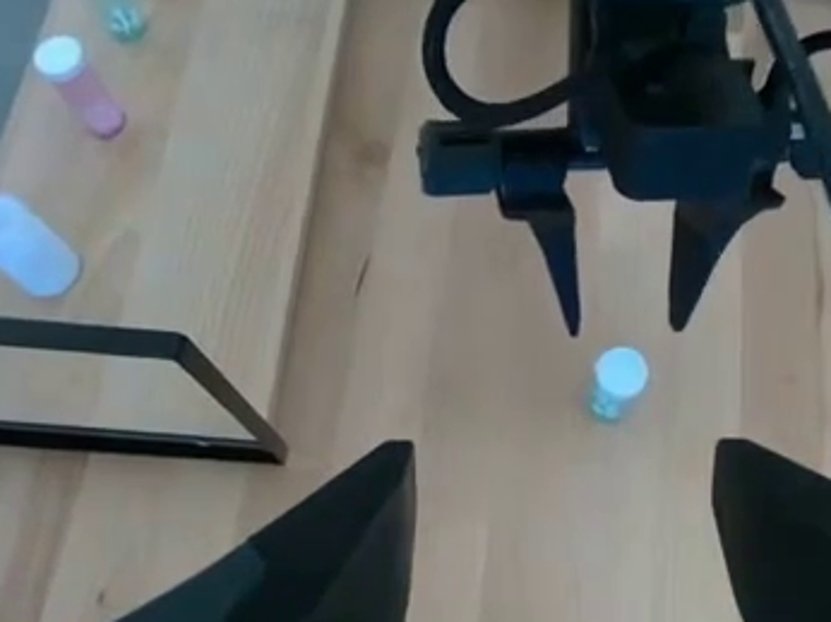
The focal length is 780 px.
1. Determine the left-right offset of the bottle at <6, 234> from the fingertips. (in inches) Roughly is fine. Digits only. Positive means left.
+10
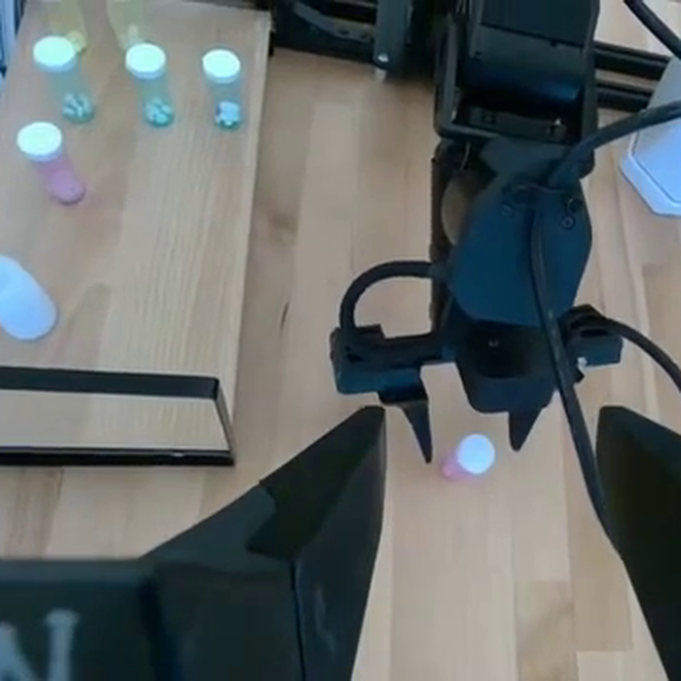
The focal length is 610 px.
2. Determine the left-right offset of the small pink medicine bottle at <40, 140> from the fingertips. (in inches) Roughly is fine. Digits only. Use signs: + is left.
+10
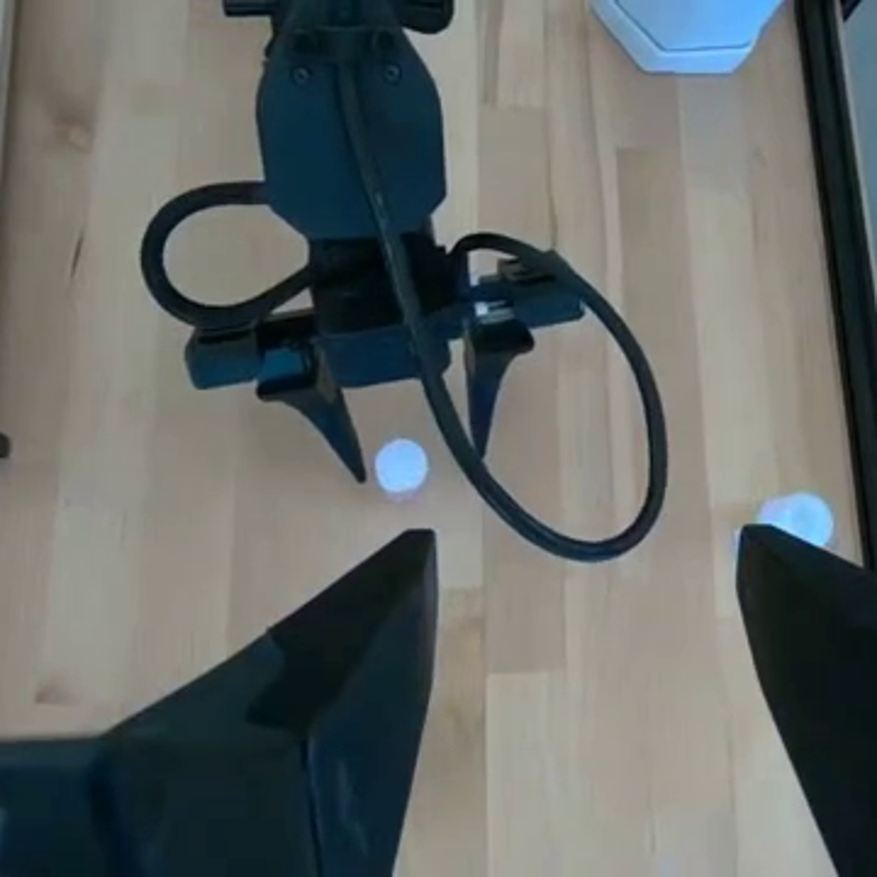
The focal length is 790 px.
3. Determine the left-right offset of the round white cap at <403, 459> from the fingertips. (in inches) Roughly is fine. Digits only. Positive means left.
+3
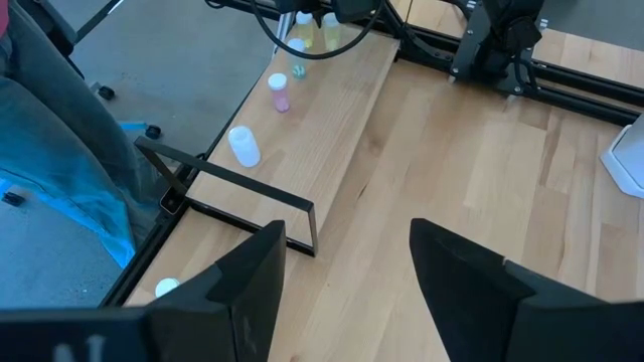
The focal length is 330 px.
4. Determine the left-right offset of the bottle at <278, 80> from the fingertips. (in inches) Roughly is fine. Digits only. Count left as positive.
+3
